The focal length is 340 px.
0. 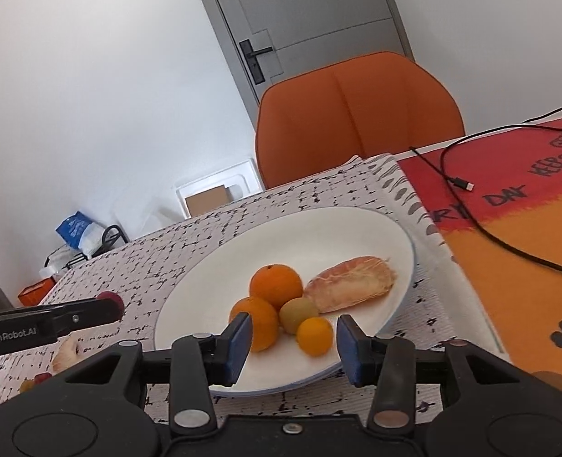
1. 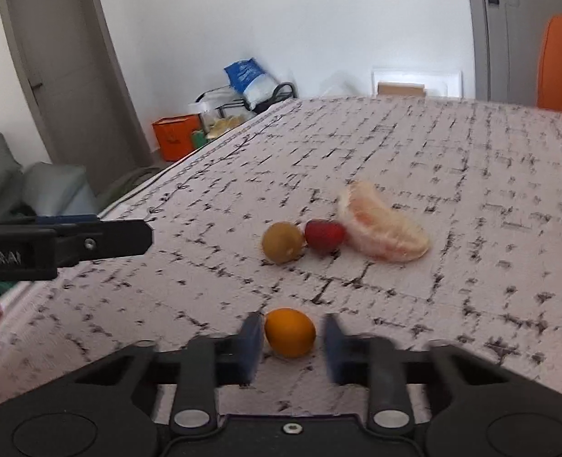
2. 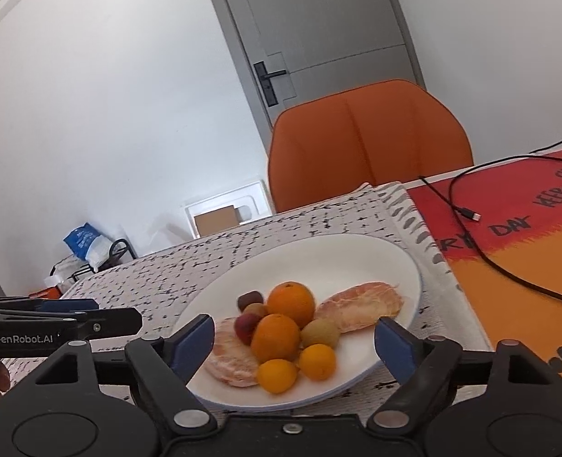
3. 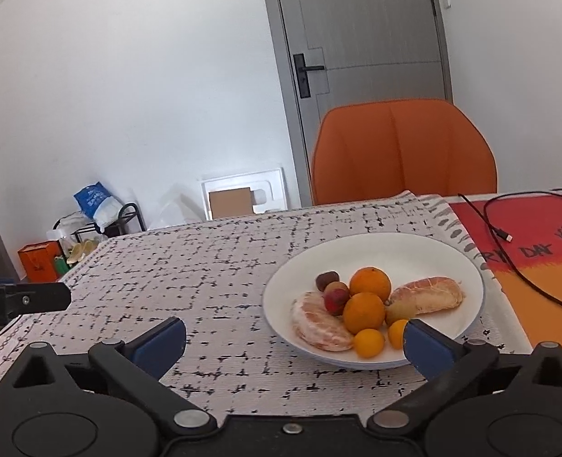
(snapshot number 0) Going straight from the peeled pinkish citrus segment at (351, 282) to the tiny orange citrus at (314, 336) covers 2.1 inches.
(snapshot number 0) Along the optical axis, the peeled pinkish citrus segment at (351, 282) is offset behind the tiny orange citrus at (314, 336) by 1.2 inches.
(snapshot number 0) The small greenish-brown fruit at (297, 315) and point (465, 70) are 48.1 inches apart.
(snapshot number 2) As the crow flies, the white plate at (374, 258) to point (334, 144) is 21.4 inches.
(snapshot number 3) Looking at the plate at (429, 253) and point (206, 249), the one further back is point (206, 249).
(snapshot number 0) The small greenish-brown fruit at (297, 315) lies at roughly 8.9 inches from the camera.
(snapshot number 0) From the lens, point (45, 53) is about 58.9 inches away.
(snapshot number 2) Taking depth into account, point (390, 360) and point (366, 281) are 7.1 inches apart.
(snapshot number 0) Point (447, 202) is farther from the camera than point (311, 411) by 5.9 inches.
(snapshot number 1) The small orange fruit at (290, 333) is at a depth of 5.1 inches.
